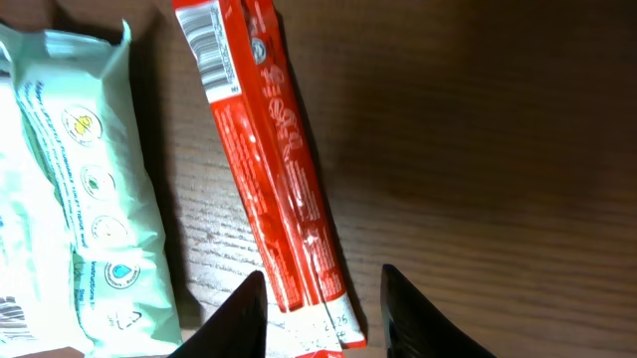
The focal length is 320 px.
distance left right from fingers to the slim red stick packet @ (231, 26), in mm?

29 millimetres to the left

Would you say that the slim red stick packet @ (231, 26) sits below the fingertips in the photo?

no

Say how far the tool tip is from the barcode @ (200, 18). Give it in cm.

about 9.9 centimetres

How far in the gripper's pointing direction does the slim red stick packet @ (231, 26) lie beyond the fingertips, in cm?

about 4.8 centimetres

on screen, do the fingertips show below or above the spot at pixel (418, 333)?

above

